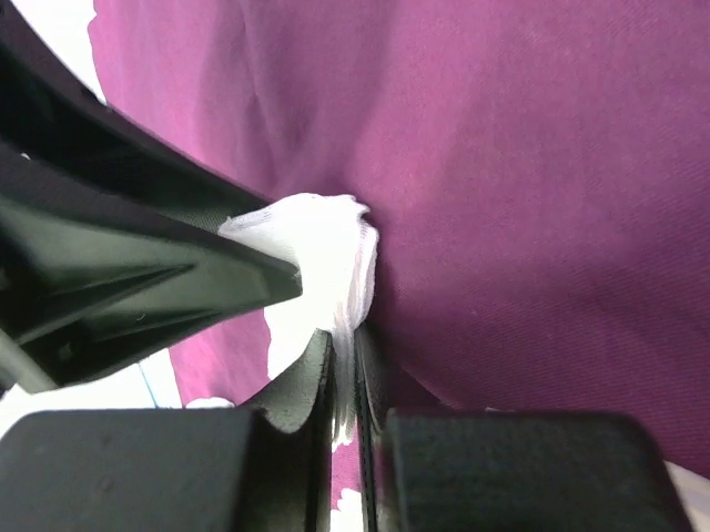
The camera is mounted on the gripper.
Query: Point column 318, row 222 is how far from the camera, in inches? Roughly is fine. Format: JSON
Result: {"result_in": 5}
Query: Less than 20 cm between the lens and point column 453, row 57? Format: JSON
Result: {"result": true}
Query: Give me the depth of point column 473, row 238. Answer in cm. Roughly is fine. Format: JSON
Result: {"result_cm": 10}
